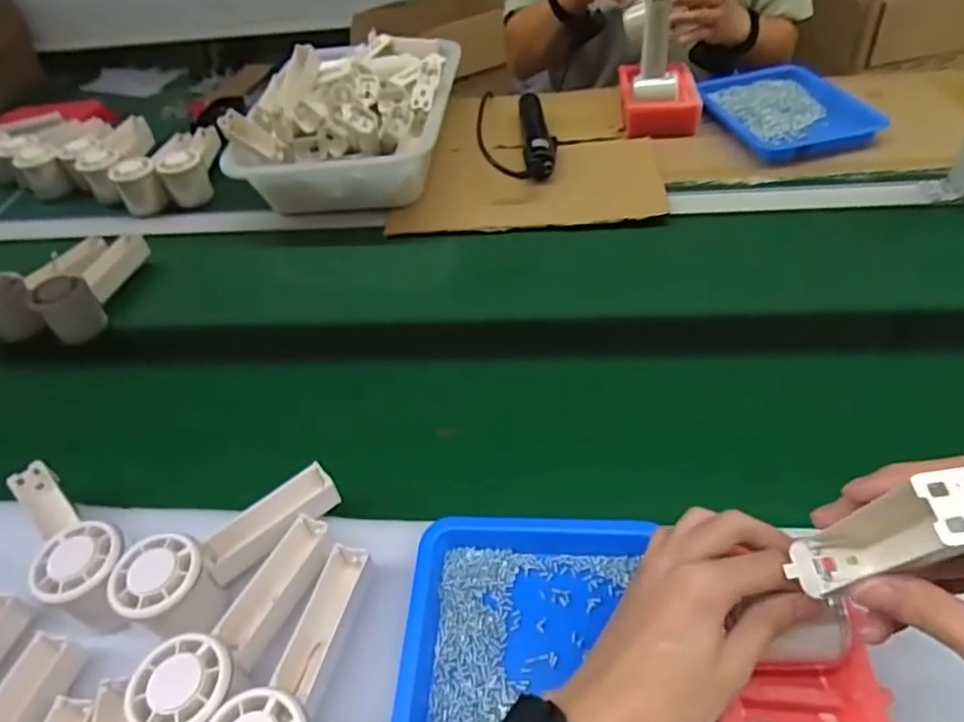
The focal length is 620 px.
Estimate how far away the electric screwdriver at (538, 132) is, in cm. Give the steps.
Edge pixels: (532, 93), (542, 181)
True size across the line of sight ≈ 12.1 cm
Size in the image = sqrt((542 - 532)^2 + (181 - 93)^2) = 89 px
Depth = focal length * true size / size in the image = 620 * 12.1 / 89 = 84.3 cm
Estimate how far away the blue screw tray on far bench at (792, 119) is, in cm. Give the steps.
Edge pixels: (697, 85), (888, 126)
True size across the line of sight ≈ 26.9 cm
Size in the image = sqrt((888 - 697)^2 + (126 - 85)^2) = 195 px
Depth = focal length * true size / size in the image = 620 * 26.9 / 195 = 85.5 cm
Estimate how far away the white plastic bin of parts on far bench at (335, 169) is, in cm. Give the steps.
Edge pixels: (217, 122), (442, 122)
True size across the line of sight ≈ 30.3 cm
Size in the image = 442 - 217 = 225 px
Depth = focal length * true size / size in the image = 620 * 30.3 / 225 = 83.5 cm
